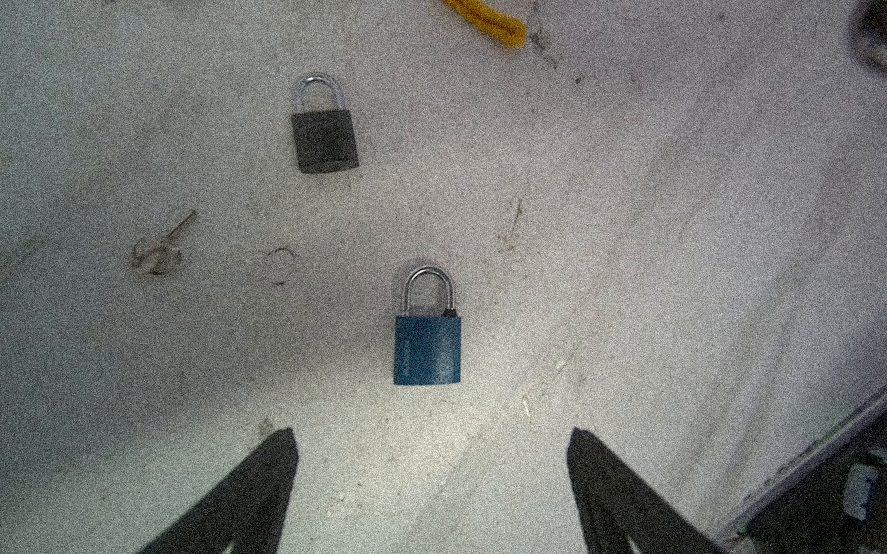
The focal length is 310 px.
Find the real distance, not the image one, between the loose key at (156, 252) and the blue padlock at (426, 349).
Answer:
147 mm.
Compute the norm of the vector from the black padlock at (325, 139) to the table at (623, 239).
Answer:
197 mm.
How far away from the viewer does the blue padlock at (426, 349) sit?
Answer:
169 mm.
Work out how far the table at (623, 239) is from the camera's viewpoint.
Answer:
211 mm.
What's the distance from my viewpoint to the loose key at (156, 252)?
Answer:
160 mm.
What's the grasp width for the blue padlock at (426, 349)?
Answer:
36 mm.
